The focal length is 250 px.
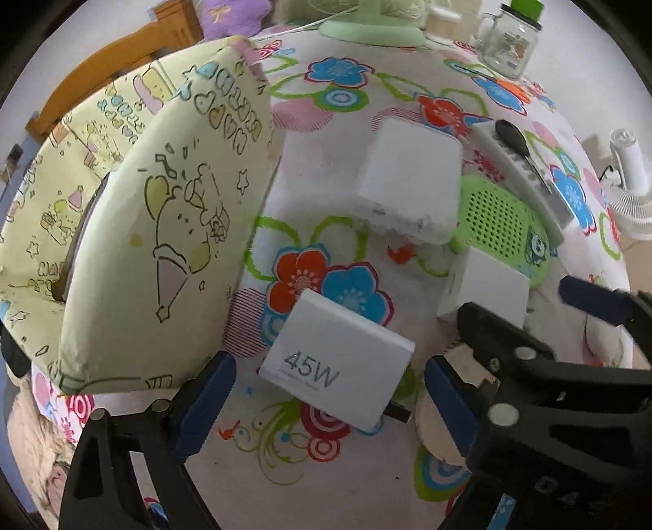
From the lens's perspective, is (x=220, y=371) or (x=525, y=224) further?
(x=525, y=224)

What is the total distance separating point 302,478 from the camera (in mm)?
107

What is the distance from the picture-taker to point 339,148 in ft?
0.528

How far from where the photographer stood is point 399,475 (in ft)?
0.347

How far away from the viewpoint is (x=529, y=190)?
0.136m

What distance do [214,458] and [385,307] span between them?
0.134 metres

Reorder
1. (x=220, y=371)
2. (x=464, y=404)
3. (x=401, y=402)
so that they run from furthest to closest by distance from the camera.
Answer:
(x=401, y=402)
(x=220, y=371)
(x=464, y=404)

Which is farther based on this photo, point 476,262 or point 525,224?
point 525,224

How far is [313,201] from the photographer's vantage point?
5.87 inches

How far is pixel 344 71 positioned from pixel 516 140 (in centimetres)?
18.5

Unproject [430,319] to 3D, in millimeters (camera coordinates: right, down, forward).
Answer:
(56, 19, 129)

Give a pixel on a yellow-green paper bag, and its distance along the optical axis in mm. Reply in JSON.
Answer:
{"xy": [162, 228], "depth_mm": 59}

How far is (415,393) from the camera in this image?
0.388 feet

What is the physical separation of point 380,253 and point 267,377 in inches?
3.50

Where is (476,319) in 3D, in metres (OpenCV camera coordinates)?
(0.061, 0.014, 0.089)

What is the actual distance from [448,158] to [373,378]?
130 millimetres

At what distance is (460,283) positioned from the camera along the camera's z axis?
0.365 feet

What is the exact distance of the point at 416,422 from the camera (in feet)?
0.374
